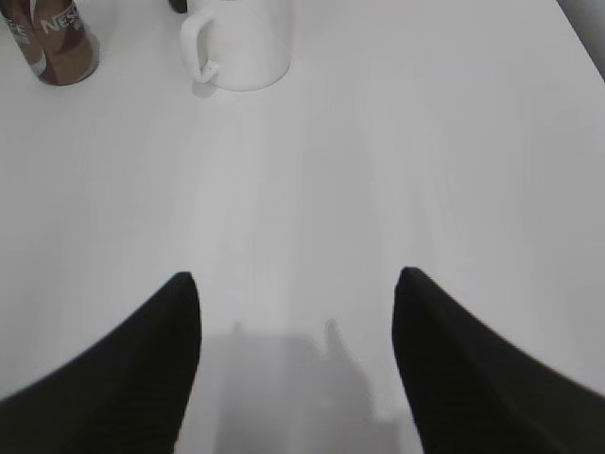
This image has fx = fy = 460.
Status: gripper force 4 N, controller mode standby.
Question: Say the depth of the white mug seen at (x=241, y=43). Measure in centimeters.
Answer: 36.2

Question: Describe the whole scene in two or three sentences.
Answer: A mostly empty, shiny white surface fills the view. Near the top edge are a white mug and a brown container with lettering on it, both partly cut off. Dark, blurry parts of the gripper show at the bottom.

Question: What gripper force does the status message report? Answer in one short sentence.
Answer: The reported gripper force is 4 N.

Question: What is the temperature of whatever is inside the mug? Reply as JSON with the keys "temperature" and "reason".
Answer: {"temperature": null, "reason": "I can't tell the temperature from a photo."}

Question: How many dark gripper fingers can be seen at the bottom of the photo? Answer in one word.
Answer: Two

